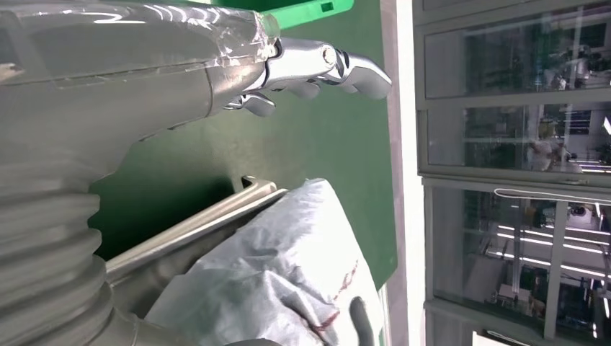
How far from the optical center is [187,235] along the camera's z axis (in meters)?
0.26

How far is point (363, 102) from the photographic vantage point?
609 mm

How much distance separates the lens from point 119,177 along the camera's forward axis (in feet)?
0.96
